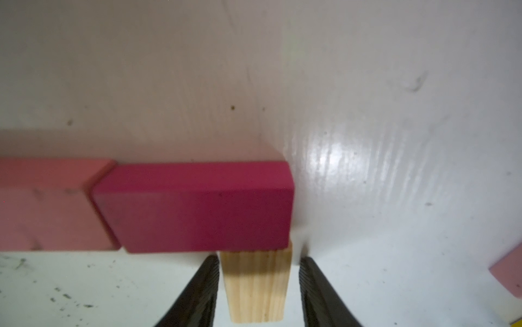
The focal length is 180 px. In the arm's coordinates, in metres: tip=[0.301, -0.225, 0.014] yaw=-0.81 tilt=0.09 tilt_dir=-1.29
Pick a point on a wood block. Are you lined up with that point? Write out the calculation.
Wood block: pixel (255, 285)
Where the gripper would land: (260, 266)
Error right in the picture ≈ -0.003 m
Error up in the picture ≈ 0.007 m (measured in the arm's xy plane; from this camera angle, the point appears below the landing spot)
Picture right, in the arm's axes = (cos(yaw), sin(yaw)) = (cos(-0.81), sin(-0.81)) = (0.689, -0.724)
Picture up, in the arm's axes = (-sin(yaw), cos(yaw)) = (0.724, 0.689)
Move = error right × picture right + error up × picture up = -0.003 × (0.689, -0.724) + 0.007 × (0.724, 0.689) = (0.003, 0.007) m
New position = tip + move = (0.301, -0.225) + (0.003, 0.007) = (0.304, -0.218) m
Distance to move = √(0.003² + 0.007²) = 0.008 m
Lined up (within 0.02 m)? 0.008 < 0.02, so yes
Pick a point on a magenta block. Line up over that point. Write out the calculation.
Magenta block: pixel (198, 206)
Where the gripper would land: (260, 266)
Error right in the picture ≈ -0.020 m
Error up in the picture ≈ 0.053 m
Picture right, in the arm's axes = (cos(yaw), sin(yaw)) = (cos(-0.81), sin(-0.81)) = (0.689, -0.724)
Picture up, in the arm's axes = (-sin(yaw), cos(yaw)) = (0.724, 0.689)
Move = error right × picture right + error up × picture up = -0.020 × (0.689, -0.724) + 0.053 × (0.724, 0.689) = (0.025, 0.051) m
New position = tip + move = (0.301, -0.225) + (0.025, 0.051) = (0.326, -0.174) m
Distance to move = √(0.025² + 0.051²) = 0.057 m
Lined up already (within 0.02 m)? 0.057 ≥ 0.02, so no
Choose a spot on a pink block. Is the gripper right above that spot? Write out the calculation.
Pink block: pixel (47, 203)
Where the gripper would land: (260, 266)
Error right in the picture ≈ -0.063 m
Error up in the picture ≈ 0.056 m
Picture right, in the arm's axes = (cos(yaw), sin(yaw)) = (cos(-0.81), sin(-0.81)) = (0.689, -0.724)
Picture up, in the arm's axes = (-sin(yaw), cos(yaw)) = (0.724, 0.689)
Move = error right × picture right + error up × picture up = -0.063 × (0.689, -0.724) + 0.056 × (0.724, 0.689) = (-0.003, 0.084) m
New position = tip + move = (0.301, -0.225) + (-0.003, 0.084) = (0.298, -0.141) m
Distance to move = √((-0.003)² + 0.084²) = 0.084 m
Lined up (within 0.02 m)? 0.084 ≥ 0.02, so no
